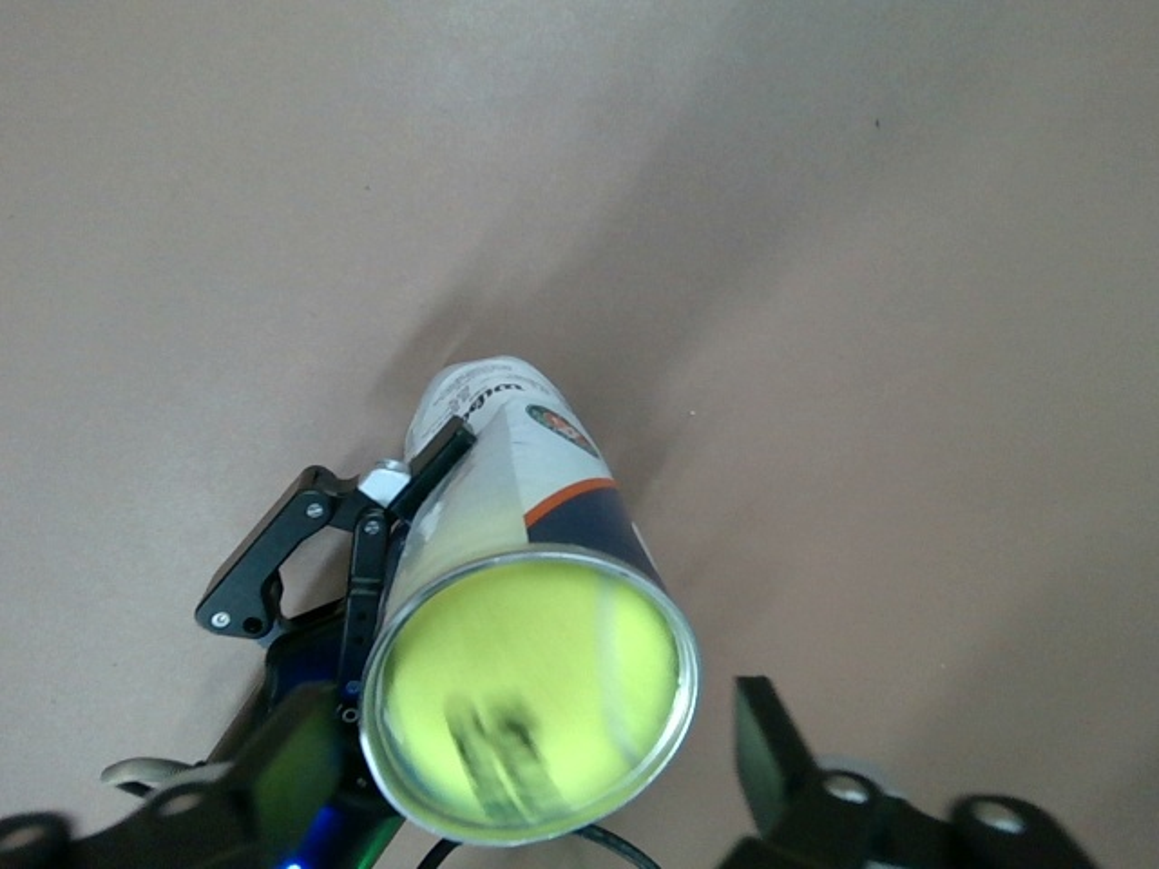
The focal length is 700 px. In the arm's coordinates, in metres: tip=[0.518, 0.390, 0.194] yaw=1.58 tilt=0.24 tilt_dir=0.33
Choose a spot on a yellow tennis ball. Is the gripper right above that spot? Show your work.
Yellow tennis ball: pixel (535, 699)
Where the gripper would land: (537, 692)
Gap right in the picture ~ 0.000 m
Gap up in the picture ~ 0.010 m
Picture right, in the arm's axes = (cos(yaw), sin(yaw)) = (cos(1.58), sin(1.58)) = (-0.009, 1.000)
Picture up, in the arm's axes = (-sin(yaw), cos(yaw)) = (-1.000, -0.009)
Move = gap right * picture right + gap up * picture up = 0.000 * (-0.009, 1.000) + 0.010 * (-1.000, -0.009) = (-0.010, 0.000) m
New position = tip + move = (0.518, 0.390) + (-0.010, 0.000) = (0.508, 0.390) m
Distance to move = sqrt((-0.010)**2 + 0.000**2) = 0.010 m
Lined up (within 0.02 m)? 0.010 < 0.02, so yes
